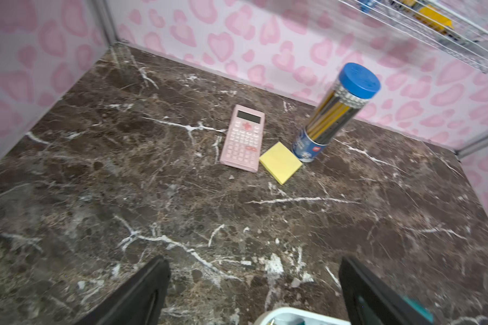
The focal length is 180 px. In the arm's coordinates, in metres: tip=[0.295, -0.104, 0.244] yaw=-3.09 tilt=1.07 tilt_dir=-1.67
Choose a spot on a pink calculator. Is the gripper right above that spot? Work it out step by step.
Pink calculator: pixel (243, 143)
Going straight down, the gripper lands at: (214, 282)
Error right in the image ≈ 0.033 m
Error up in the image ≈ 0.245 m
Image right, in the arm's axes = (cos(yaw), sin(yaw)) = (cos(-3.09), sin(-3.09)) = (-0.999, -0.052)
Image up, in the arm's axes = (-sin(yaw), cos(yaw)) = (0.052, -0.999)
Move = error right × image right + error up × image up = 0.033 × (-0.999, -0.052) + 0.245 × (0.052, -0.999) = (-0.020, -0.246) m
Target = tip + move = (0.295, -0.104) + (-0.020, -0.246) = (0.275, -0.350) m
Distance to move = √((-0.020)² + (-0.246)²) = 0.247 m
Lined up (within 0.02 m)? 0.247 ≥ 0.02, so no
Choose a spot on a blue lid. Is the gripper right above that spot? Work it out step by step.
Blue lid: pixel (360, 81)
Going straight down, the gripper lands at: (214, 282)
Error right in the image ≈ 0.179 m
Error up in the image ≈ 0.242 m
Image right, in the arm's axes = (cos(yaw), sin(yaw)) = (cos(-3.09), sin(-3.09)) = (-0.999, -0.052)
Image up, in the arm's axes = (-sin(yaw), cos(yaw)) = (0.052, -0.999)
Move = error right × image right + error up × image up = 0.179 × (-0.999, -0.052) + 0.242 × (0.052, -0.999) = (-0.166, -0.251) m
Target = tip + move = (0.295, -0.104) + (-0.166, -0.251) = (0.129, -0.355) m
Distance to move = √((-0.166)² + (-0.251)²) = 0.301 m
Lined up (within 0.02 m)? 0.301 ≥ 0.02, so no
